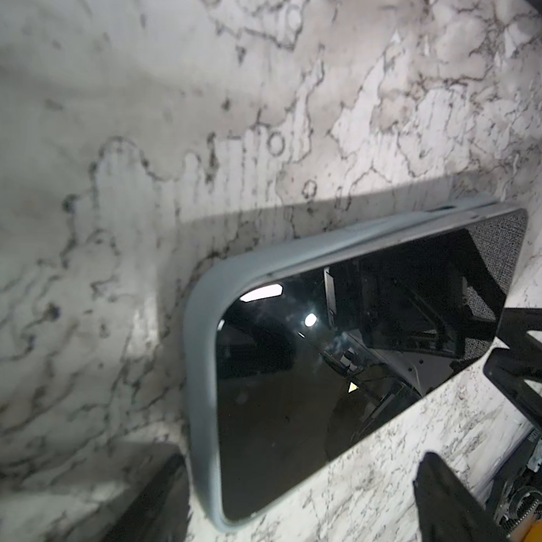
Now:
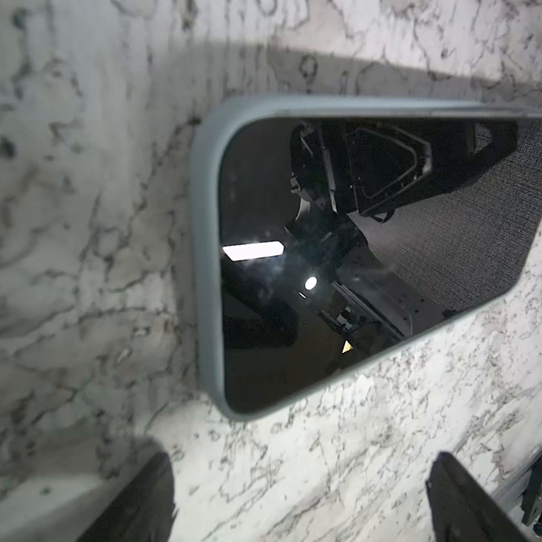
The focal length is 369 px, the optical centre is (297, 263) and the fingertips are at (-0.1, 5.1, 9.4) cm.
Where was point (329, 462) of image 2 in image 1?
[319, 513]
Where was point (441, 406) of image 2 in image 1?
[416, 443]
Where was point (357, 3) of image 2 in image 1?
[350, 129]
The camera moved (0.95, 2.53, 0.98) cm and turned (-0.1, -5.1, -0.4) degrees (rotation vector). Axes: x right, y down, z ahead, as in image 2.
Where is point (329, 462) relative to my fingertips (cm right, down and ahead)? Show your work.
Match in image 1: (319, 513)
Lens distortion: small, but non-square pixels can throw off triangulation
Depth by eye ≈ 14.1 cm
Right of the camera ≈ 1.2 cm
Down from the camera ≈ 7.1 cm
From the fingertips = (right, down, depth) - fingertips = (1.2, 7.1, 14.1) - (-0.1, 5.1, 9.4) = (1.3, 2.0, 4.7) cm
If I closed now, would that point be between the fingertips? no
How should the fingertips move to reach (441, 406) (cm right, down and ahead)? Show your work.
Match in image 1: (416, 443)
Lens distortion: small
Without the rotation = (416, 443) rotated by (0.1, 5.1, 0.4) degrees = (452, 449)
Disparity in y = 449 - 406 = 43 px
Pixels from centre = 449 - 263 = 186 px
Depth = (focal length · move down - pixels from centre · move ahead) / disparity = (369 · 2.53 - 186 · 0.98) / 43 = (933.57 - 182.28) / 43 = 751.29 / 43 = 17.5 cm
Right of the camera ≈ 6.8 cm
Down from the camera ≈ 6.3 cm
From the fingertips = (right, down, depth) - fingertips = (6.8, 6.3, 17.5) - (-0.1, 5.1, 9.4) = (6.9, 1.2, 8.1) cm
If I closed now, would that point be between the fingertips? no
